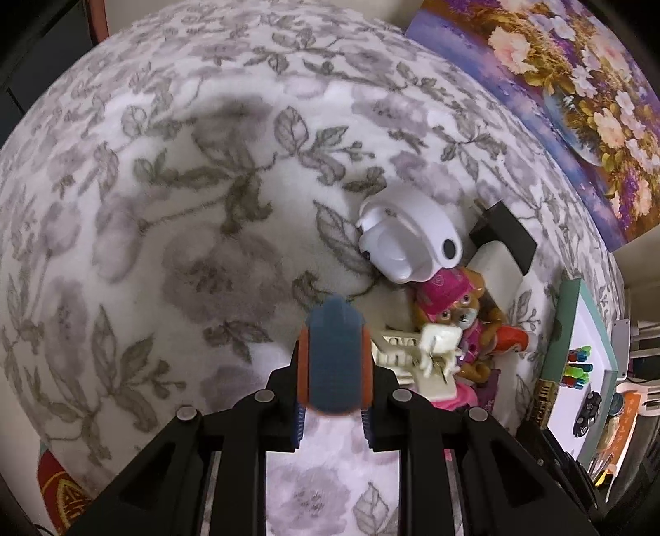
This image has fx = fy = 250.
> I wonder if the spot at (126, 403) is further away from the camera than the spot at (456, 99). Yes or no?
no
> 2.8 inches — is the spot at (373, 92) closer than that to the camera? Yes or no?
no
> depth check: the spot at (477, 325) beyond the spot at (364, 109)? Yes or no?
no
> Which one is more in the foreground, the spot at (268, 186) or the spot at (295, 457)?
the spot at (295, 457)
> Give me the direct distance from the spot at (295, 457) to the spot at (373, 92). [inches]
approx. 10.8 inches
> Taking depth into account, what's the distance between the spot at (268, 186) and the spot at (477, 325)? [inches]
approx. 6.1 inches
